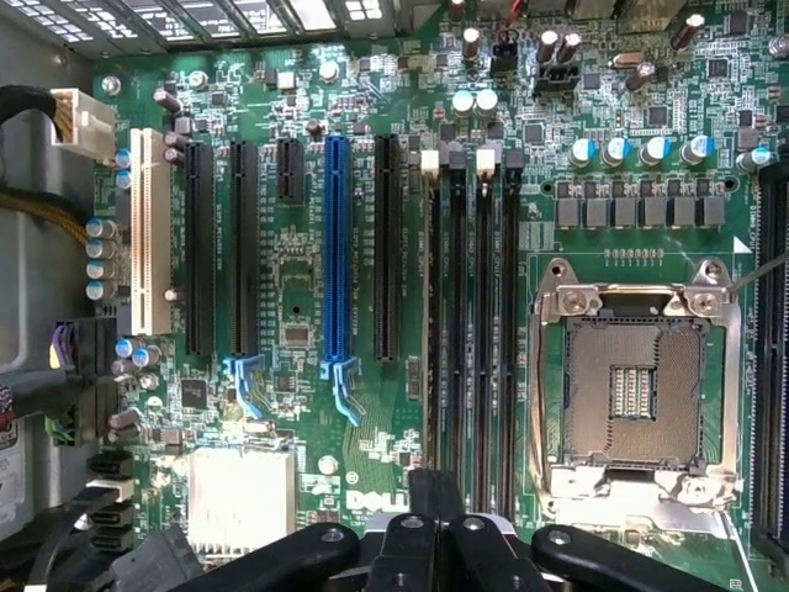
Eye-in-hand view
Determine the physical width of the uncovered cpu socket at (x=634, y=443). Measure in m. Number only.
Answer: 0.076
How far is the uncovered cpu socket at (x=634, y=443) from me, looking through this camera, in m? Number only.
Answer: 0.186
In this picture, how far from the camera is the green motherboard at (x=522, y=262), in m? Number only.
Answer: 0.193
